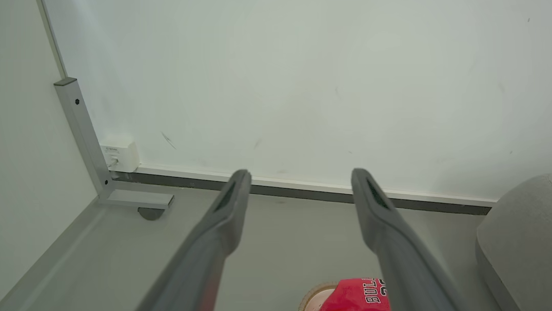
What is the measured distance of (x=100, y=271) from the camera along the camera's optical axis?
60.5cm

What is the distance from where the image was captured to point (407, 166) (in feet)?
2.440

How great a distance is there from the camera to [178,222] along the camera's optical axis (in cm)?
73.7

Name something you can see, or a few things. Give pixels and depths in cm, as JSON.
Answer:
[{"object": "clothing", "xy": [361, 305], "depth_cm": 42.4}]

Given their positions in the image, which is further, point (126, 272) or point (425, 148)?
point (425, 148)

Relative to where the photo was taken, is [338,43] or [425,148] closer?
[338,43]

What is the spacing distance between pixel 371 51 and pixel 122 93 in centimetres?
66.6

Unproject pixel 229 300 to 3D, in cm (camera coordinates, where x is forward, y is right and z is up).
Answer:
(55.8, -10.2, -32.4)

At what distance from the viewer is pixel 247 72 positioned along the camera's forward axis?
641mm

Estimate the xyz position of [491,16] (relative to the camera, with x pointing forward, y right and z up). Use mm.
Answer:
(510, 487, 317)

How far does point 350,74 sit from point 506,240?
0.524 metres

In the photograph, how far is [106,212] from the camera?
75.1 cm

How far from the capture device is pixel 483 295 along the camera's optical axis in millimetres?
569

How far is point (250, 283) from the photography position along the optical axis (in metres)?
0.593

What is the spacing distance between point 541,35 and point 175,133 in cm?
98.2

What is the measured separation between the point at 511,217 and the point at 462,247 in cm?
24.6

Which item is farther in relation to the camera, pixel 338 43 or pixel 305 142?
pixel 305 142

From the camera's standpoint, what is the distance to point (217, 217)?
3.19 inches
